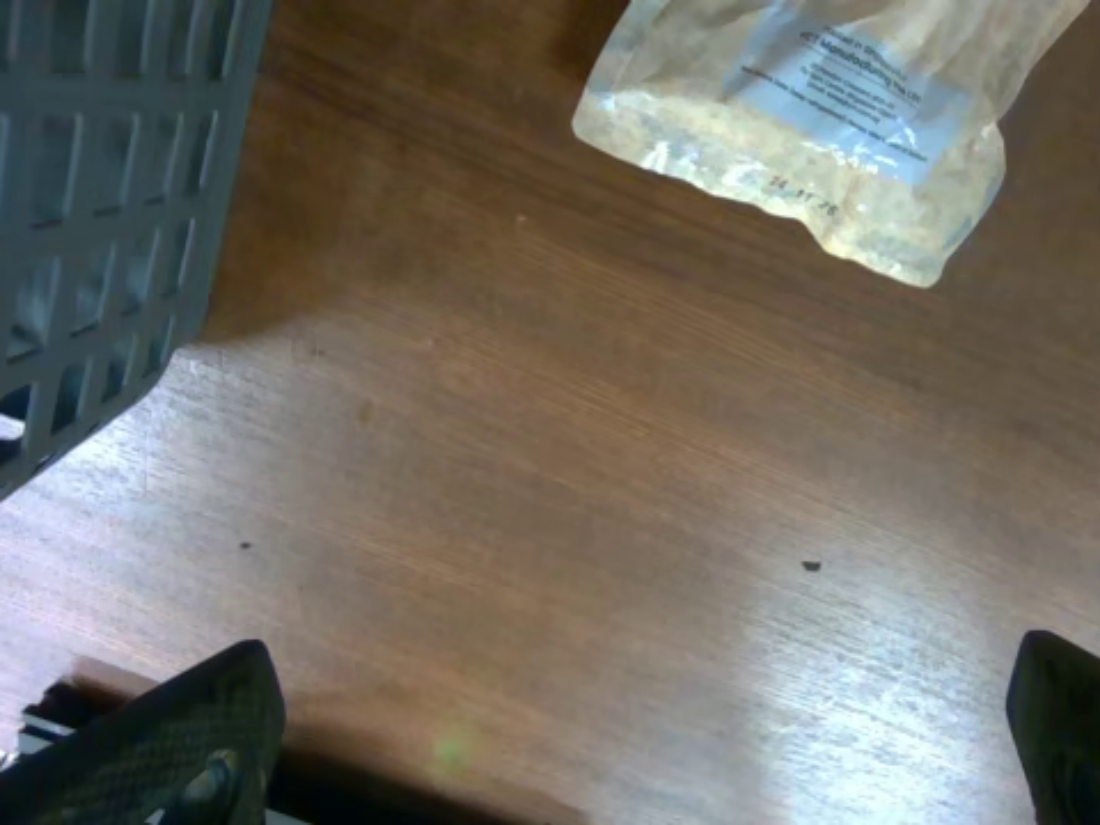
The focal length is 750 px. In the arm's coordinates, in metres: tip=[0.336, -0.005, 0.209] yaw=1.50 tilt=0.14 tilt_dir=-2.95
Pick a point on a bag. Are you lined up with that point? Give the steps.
Bag: at (819, 106)
Spot straight below the gripper: (670, 325)
Offset right in the picture ~ 0.046 m
Offset up in the picture ~ 0.080 m
Picture right, in the arm's axes = (cos(yaw), sin(yaw)) = (cos(1.50), sin(1.50)) = (0.071, 0.997)
Picture up, in the arm's axes = (-sin(yaw), cos(yaw)) = (-0.997, 0.071)
Move = offset right * picture right + offset up * picture up = 0.046 * (0.071, 0.997) + 0.080 * (-0.997, 0.071) = (-0.076, 0.052) m
Goal = tip + move = (0.336, -0.005) + (-0.076, 0.052) = (0.260, 0.047) m
Length of the move = sqrt((-0.076)**2 + 0.052**2) = 0.092 m
Lined up (within 0.02 m)? 0.092 >= 0.02, so no
